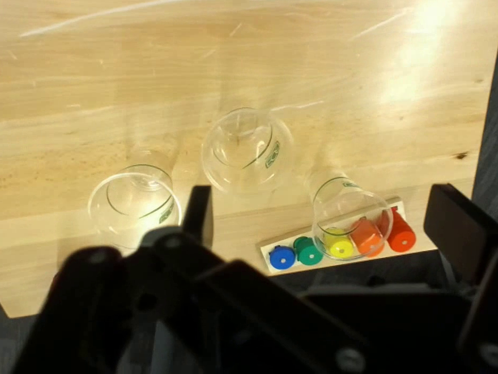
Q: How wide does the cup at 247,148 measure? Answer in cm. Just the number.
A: 11.9
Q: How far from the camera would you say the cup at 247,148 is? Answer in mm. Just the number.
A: 503
